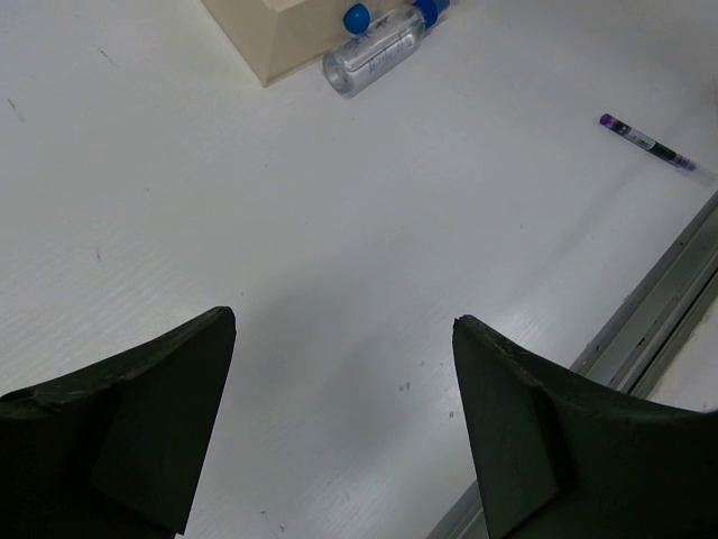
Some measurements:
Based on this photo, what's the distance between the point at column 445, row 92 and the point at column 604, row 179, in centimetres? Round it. approx. 17 centimetres
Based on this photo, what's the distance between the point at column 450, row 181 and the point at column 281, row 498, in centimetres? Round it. approx. 25 centimetres
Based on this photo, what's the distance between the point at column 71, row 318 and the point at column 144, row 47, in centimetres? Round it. approx. 18 centimetres
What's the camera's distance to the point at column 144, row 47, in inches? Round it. approx. 12 inches
